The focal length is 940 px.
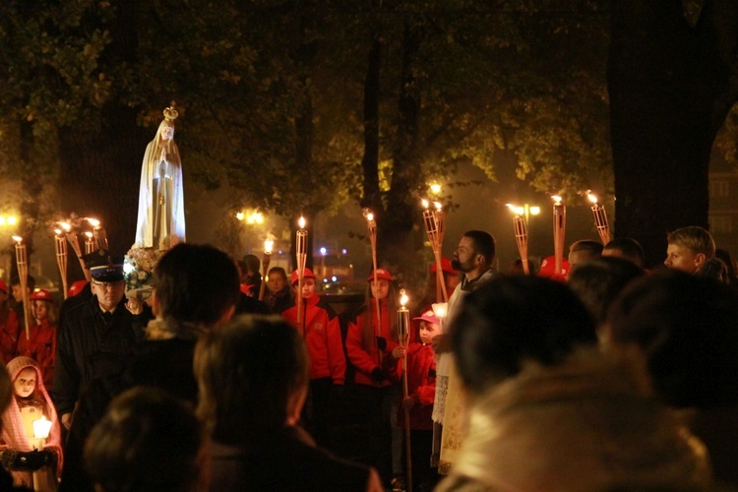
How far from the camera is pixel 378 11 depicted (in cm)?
1775

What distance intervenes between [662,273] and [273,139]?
14834 mm

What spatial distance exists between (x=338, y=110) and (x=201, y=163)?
7569 millimetres

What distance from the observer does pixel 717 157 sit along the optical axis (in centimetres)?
5319

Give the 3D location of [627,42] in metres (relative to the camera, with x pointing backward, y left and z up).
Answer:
(-10.41, -2.86, 2.25)

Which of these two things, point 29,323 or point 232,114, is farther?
point 232,114

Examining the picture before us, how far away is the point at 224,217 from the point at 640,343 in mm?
34017

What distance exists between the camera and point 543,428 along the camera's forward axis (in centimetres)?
188

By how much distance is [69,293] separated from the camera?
418 inches

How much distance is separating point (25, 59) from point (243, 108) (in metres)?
3.97

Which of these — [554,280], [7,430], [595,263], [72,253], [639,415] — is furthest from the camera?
[72,253]

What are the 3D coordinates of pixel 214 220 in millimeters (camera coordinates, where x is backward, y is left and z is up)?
(-60625, 9994, 1618)

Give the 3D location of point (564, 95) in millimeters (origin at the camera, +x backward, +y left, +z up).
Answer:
(-23328, -4847, 3724)

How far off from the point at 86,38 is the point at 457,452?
323 inches

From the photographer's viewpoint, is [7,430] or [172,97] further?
[172,97]

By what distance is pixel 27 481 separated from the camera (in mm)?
6465

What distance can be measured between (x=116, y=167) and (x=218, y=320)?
986 cm

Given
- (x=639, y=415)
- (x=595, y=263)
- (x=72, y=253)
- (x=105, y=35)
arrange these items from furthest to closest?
(x=72, y=253) > (x=105, y=35) > (x=595, y=263) > (x=639, y=415)

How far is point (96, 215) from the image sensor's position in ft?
41.7

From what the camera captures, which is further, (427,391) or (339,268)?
(339,268)

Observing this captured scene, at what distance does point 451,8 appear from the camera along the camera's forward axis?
17891mm

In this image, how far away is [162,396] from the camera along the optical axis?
2.58 metres

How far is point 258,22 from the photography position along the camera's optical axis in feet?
63.5
